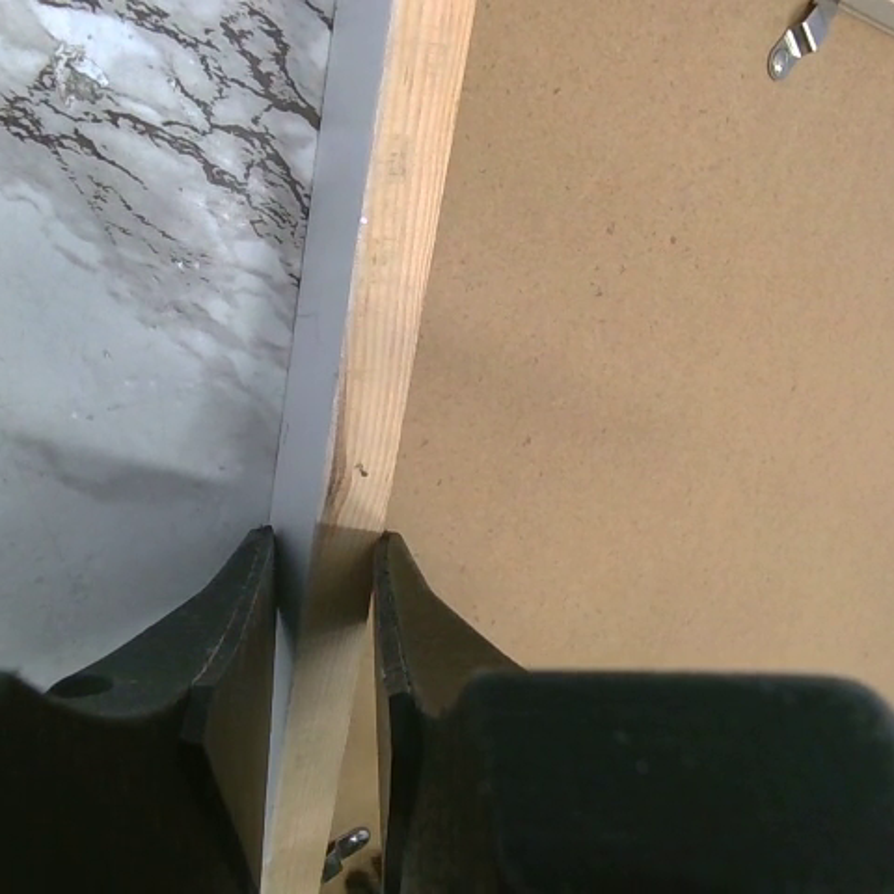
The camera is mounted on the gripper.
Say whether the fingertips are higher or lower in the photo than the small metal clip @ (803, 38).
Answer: The fingertips are lower in the photo.
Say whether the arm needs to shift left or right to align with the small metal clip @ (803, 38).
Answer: Right!
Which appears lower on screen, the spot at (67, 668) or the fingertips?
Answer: In the image, the spot at (67, 668) appears lower than the fingertips.
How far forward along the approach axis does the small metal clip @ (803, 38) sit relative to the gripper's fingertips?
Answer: Estimated 4.0 in.
